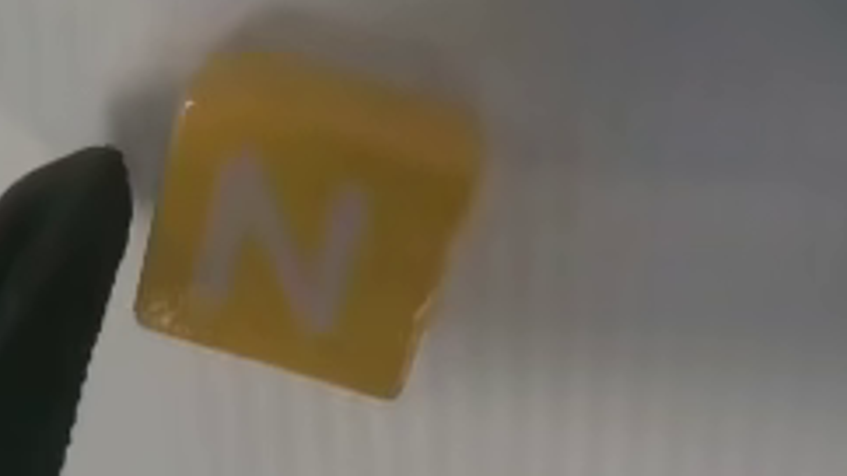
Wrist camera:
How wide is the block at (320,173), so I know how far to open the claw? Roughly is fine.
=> 0.03 metres.
